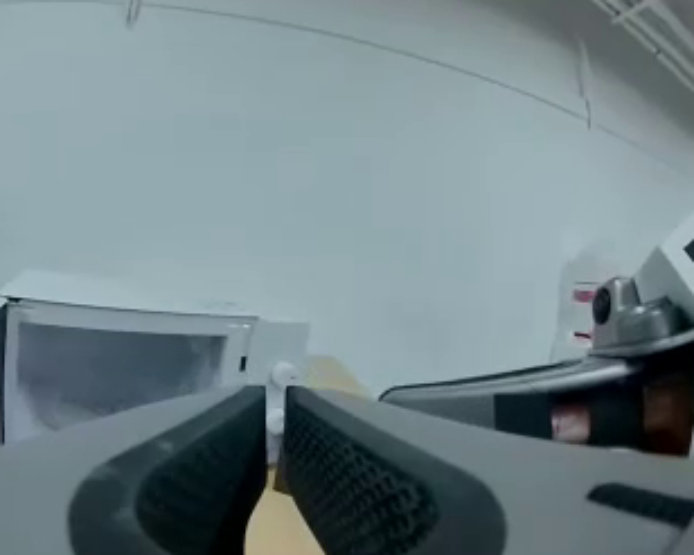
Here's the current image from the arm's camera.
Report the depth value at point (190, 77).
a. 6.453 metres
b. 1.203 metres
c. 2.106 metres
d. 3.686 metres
b
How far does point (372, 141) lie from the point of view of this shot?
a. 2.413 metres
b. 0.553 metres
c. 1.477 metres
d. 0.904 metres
c
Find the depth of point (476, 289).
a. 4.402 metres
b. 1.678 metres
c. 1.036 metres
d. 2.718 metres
b
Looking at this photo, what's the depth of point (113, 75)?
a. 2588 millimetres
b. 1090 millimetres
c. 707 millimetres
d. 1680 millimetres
b
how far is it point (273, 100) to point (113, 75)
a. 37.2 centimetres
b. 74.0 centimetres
b
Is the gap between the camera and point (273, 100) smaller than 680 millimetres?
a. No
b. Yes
a
